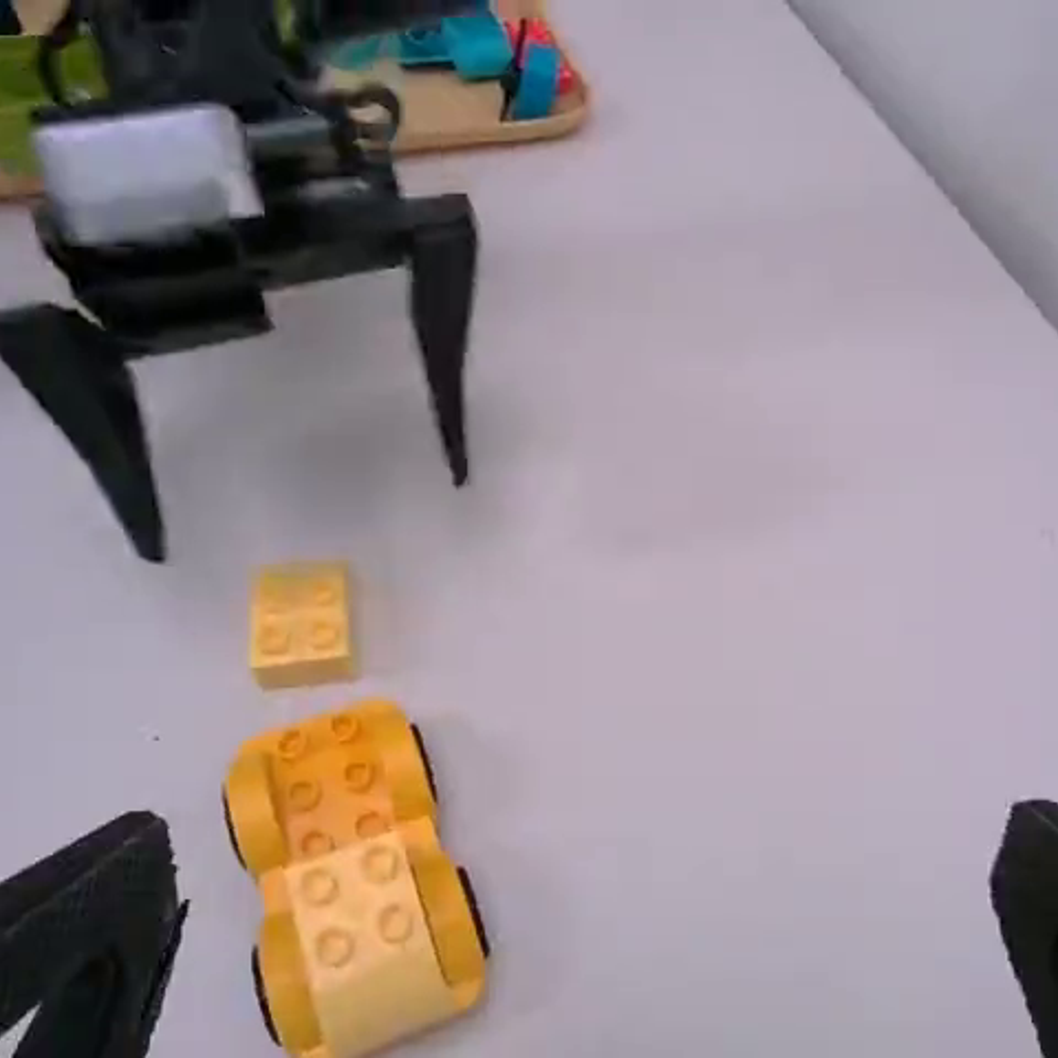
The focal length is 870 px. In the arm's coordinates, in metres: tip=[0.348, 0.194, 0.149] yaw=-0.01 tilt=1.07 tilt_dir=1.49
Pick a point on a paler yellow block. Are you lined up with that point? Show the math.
Paler yellow block: at (300, 611)
Going straight down, the gripper lands at: (517, 1035)
Error right in the image ≈ -0.079 m
Error up in the image ≈ 0.123 m
Image right, in the arm's axes = (cos(yaw), sin(yaw)) = (cos(-0.01), sin(-0.01)) = (1.000, -0.010)
Image up, in the arm's axes = (-sin(yaw), cos(yaw)) = (0.010, 1.000)
Move = error right · image right + error up · image up = -0.079 · (1.000, -0.010) + 0.123 · (0.010, 1.000) = (-0.078, 0.124) m
Goal = tip + move = (0.348, 0.194) + (-0.078, 0.124) = (0.270, 0.318) m
Distance to move = √((-0.078)² + 0.124²) = 0.146 m
Lined up (within 0.02 m)? 0.146 ≥ 0.02, so no
